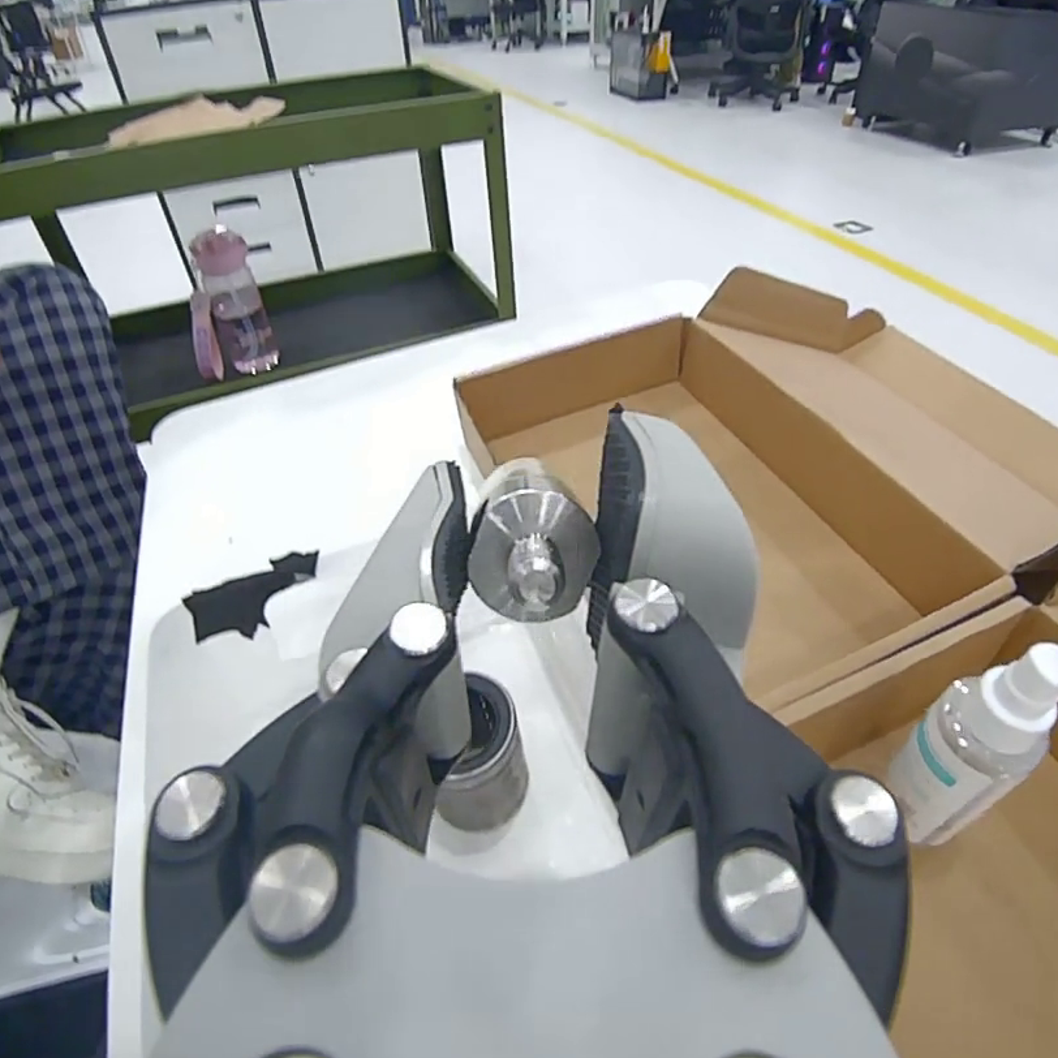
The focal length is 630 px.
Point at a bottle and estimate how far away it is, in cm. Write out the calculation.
Position in the image: (984, 736)
Opposite edges: (944, 691), (1018, 782)
Span in pixels = sqrt((1018 - 944)^2 + (782 - 691)^2) = 117 px
Actual span: about 4.1 cm
Depth = focal length * actual span / span in pixels = 630 * 4.1 / 117 = 22.1 cm
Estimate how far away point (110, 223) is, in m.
2.799
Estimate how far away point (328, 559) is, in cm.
31.4
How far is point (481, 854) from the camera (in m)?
0.300
